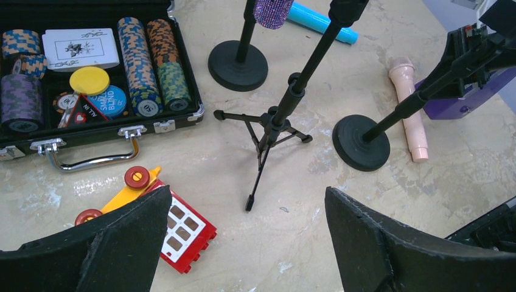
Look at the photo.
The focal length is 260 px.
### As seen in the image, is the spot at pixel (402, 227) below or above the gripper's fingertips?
below

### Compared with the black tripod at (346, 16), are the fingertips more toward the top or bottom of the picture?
bottom

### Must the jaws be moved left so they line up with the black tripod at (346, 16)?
no

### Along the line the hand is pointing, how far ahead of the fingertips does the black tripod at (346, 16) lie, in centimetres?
11.7

